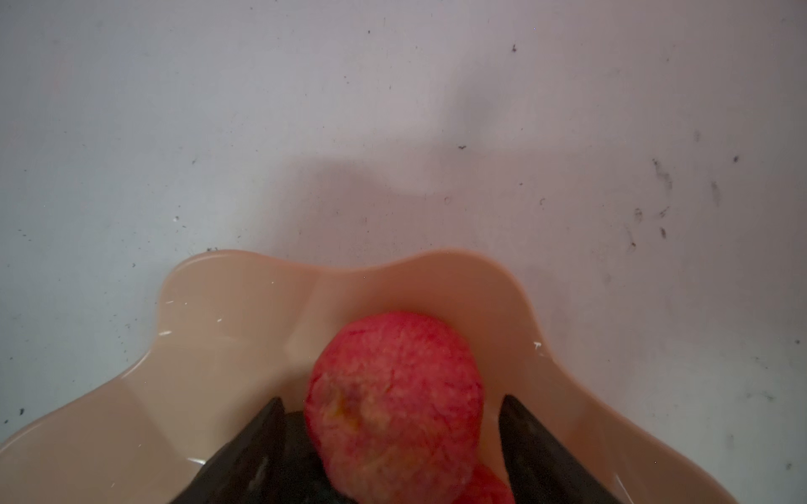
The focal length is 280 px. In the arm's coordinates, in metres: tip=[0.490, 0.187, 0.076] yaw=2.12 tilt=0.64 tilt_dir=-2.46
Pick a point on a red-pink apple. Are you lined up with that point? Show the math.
Red-pink apple: at (393, 393)
Where the gripper would land if lowered vertically: (386, 410)
Gap right in the picture ~ 0.004 m
Gap up in the picture ~ 0.012 m
Picture right, in the arm's axes = (cos(yaw), sin(yaw)) = (cos(2.12), sin(2.12)) = (-0.522, 0.853)
Picture up, in the arm's axes = (-sin(yaw), cos(yaw)) = (-0.853, -0.522)
Move = gap right * picture right + gap up * picture up = 0.004 * (-0.522, 0.853) + 0.012 * (-0.853, -0.522) = (-0.012, -0.003) m
Target = tip + move = (0.490, 0.187) + (-0.012, -0.003) = (0.478, 0.184) m
Length of the move = sqrt((-0.012)**2 + (-0.003)**2) = 0.012 m
Lined up (within 0.02 m)? 0.012 < 0.02, so yes
